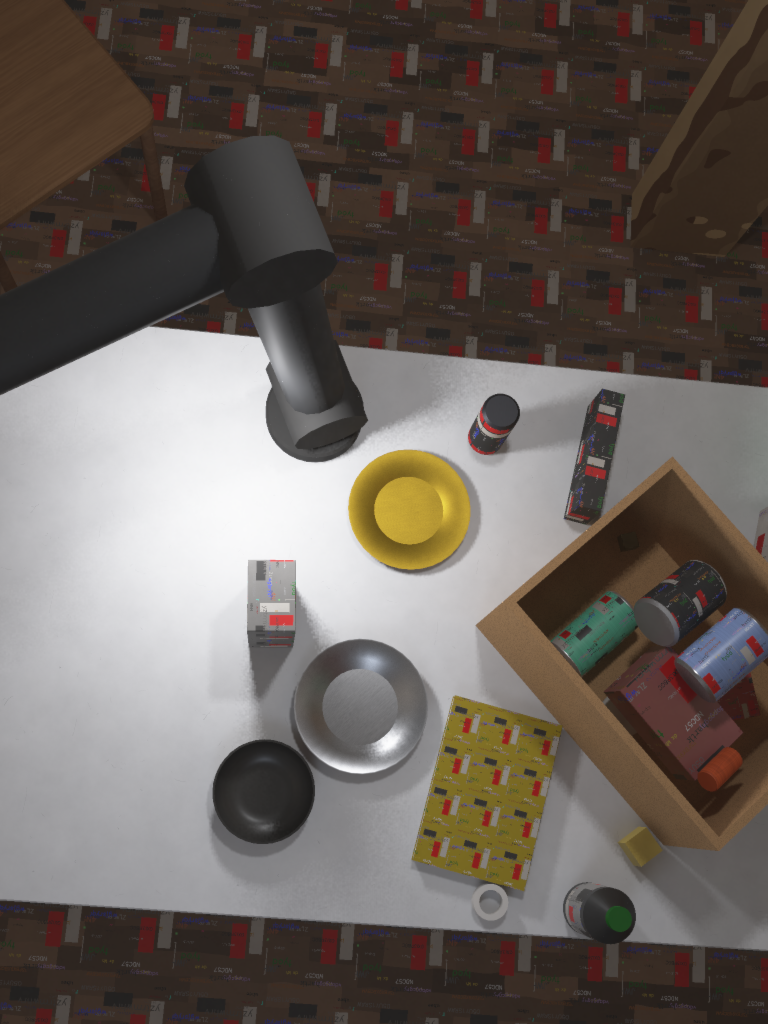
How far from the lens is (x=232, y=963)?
252.1 cm

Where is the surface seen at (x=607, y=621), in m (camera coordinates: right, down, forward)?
(0.310, 0.152, 1.736)

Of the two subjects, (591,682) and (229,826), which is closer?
(229,826)

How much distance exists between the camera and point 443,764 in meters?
1.720

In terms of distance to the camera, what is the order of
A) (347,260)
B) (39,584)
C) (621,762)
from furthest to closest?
(347,260), (39,584), (621,762)

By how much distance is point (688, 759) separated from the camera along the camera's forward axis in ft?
5.352

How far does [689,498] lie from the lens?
165.2 cm

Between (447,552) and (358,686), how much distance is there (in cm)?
22.9

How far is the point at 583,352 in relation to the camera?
2.889m

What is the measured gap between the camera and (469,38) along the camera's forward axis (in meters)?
3.047

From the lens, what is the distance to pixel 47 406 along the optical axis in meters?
1.803

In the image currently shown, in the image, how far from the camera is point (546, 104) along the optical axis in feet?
9.926

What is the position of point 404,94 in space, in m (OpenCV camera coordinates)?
(0.049, -0.999, 2.997)

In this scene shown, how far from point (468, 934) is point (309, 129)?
184.4cm

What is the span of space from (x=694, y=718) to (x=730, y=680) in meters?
0.087

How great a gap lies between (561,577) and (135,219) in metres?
1.538

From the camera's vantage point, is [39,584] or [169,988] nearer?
[39,584]
